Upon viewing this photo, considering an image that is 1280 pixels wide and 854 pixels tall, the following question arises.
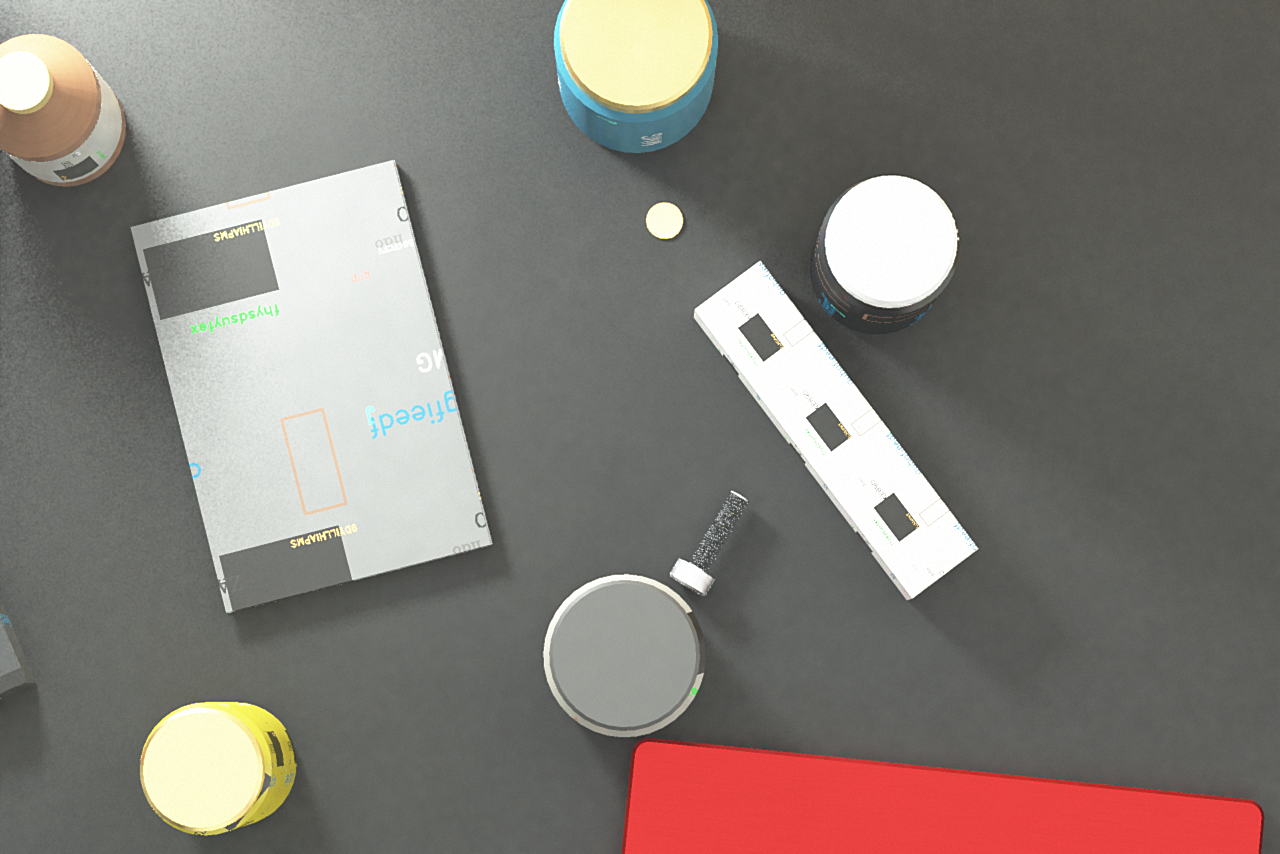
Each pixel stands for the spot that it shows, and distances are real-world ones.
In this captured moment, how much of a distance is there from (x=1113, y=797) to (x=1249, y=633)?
11.8cm

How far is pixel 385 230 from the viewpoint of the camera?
1836 millimetres

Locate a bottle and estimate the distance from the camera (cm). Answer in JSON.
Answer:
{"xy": [57, 112], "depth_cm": 173.5}

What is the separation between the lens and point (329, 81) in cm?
185.5

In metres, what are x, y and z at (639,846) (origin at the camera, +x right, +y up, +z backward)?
(0.000, -0.227, -1.809)

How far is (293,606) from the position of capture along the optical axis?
1832mm

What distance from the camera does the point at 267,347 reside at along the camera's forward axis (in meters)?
1.830

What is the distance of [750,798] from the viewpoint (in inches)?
71.32

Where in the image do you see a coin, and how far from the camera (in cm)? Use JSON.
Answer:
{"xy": [664, 220], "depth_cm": 184.7}

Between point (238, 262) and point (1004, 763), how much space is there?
1.641ft

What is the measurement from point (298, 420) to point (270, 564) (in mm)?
80

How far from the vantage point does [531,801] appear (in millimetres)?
1823

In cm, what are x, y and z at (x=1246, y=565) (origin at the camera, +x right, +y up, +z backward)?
(33.2, -7.6, -183.4)

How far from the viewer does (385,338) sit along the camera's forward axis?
6.007ft

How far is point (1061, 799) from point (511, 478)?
13.63 inches

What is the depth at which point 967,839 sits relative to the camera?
1810mm
